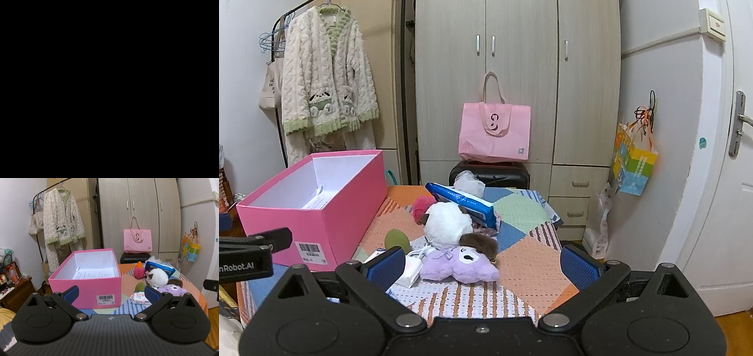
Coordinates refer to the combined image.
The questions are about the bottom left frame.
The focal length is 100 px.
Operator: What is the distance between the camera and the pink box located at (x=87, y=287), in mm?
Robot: Around 256 mm
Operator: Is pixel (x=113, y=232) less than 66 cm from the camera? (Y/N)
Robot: N
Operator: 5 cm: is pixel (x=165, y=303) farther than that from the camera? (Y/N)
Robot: Y
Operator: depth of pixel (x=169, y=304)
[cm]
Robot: Around 7.9 cm
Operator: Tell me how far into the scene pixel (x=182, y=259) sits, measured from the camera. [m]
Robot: Around 1.142 m
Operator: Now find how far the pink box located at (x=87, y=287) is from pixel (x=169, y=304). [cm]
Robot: Around 21.2 cm
